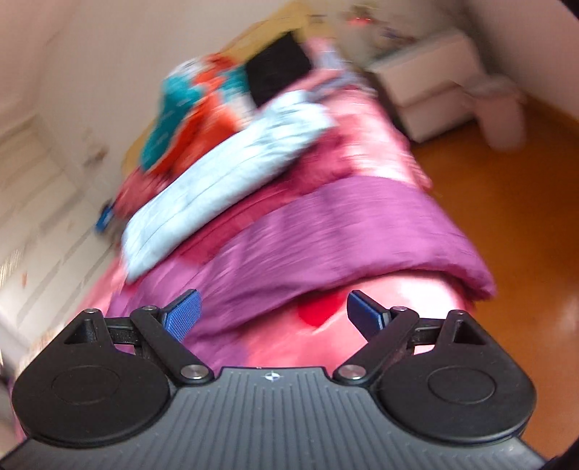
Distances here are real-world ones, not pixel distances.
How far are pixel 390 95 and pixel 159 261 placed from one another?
44.78 inches

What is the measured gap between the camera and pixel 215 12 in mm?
1170

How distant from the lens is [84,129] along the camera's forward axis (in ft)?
5.811

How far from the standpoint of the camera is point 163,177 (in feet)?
4.442

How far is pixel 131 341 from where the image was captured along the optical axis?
80 millimetres

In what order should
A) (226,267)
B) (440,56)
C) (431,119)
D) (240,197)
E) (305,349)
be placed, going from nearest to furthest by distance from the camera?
(305,349) → (226,267) → (240,197) → (440,56) → (431,119)

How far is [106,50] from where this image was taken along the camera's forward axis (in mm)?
1337

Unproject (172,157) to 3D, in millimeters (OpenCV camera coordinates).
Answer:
(-542, -376, 1215)

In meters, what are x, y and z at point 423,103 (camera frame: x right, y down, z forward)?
(0.650, -0.598, 1.009)

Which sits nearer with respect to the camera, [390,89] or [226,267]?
[226,267]

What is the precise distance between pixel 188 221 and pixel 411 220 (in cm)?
28.1

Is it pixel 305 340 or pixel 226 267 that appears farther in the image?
pixel 226 267

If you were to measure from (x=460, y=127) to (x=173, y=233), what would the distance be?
1.386 meters

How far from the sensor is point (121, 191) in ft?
5.020

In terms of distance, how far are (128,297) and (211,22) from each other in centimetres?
162.4

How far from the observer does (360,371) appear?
58mm

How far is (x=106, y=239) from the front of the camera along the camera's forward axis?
7.318 feet

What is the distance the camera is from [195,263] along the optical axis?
347 millimetres

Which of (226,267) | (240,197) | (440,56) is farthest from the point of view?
(440,56)

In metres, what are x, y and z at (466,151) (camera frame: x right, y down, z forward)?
(0.822, -0.370, 0.959)

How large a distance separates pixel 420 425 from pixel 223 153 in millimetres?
381

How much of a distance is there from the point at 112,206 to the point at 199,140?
1593 millimetres

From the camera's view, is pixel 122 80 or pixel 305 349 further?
pixel 122 80
